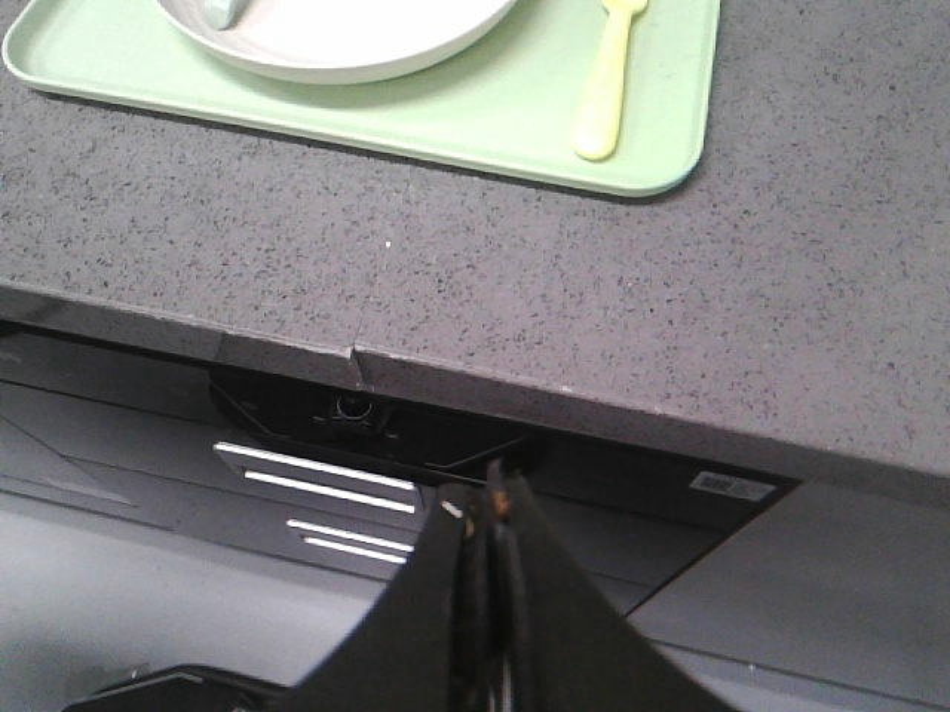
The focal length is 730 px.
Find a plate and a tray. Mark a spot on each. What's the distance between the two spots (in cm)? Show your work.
Plate: at (342, 36), depth ≈ 41.4 cm
Tray: at (492, 119), depth ≈ 38.6 cm
Difference in the image plane ≈ 10.0 cm
Depth difference = 41.4 - 38.6 = 2.8 cm
Total distance = √(difference in the image plane² + depth difference²) = √(10.0² + 2.8²) = 10.4 cm
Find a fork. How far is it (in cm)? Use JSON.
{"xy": [609, 74], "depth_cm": 39.3}
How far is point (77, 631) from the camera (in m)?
1.056
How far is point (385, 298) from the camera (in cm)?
33.7
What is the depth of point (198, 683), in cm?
94.6
